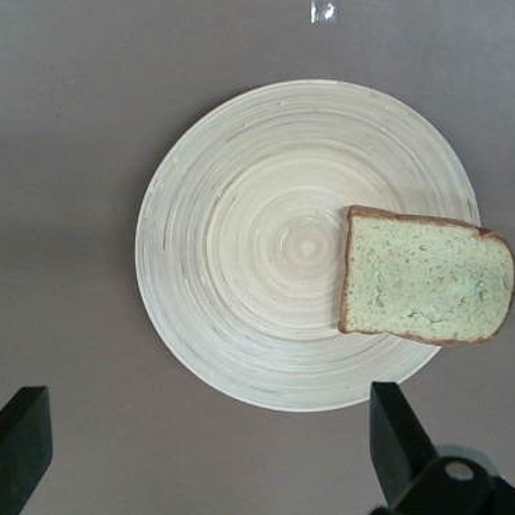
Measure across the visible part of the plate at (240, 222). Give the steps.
True span ≈ 29.6 cm
Edges: (248, 402), (352, 84)
Span in pixels = √((352 − 248)² + (402 − 84)²) = 335 px
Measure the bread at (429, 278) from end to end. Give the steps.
True span ≈ 13.9 cm
Edges: (346, 268), (513, 290)
Span in pixels = √((513 − 346)² + (290 − 268)²) = 168 px
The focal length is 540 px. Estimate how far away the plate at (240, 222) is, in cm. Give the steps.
Distance from the camera = focal length × true span ÷ span in pixels = 540 × 29.6 ÷ 335 = 47.7 cm
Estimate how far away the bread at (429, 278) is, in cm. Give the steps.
Distance from the camera = focal length × true span ÷ span in pixels = 540 × 13.9 ÷ 168 = 44.7 cm
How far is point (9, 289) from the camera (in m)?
0.500
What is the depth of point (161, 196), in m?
0.452
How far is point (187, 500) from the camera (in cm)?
55.2
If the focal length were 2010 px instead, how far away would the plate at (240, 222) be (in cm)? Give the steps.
Distance from the camera = focal length × true span ÷ span in pixels = 2010 × 29.6 ÷ 335 = 177.6 cm
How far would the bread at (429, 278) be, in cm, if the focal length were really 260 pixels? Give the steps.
Distance from the camera = focal length × true span ÷ span in pixels = 260 × 13.9 ÷ 168 = 21.5 cm
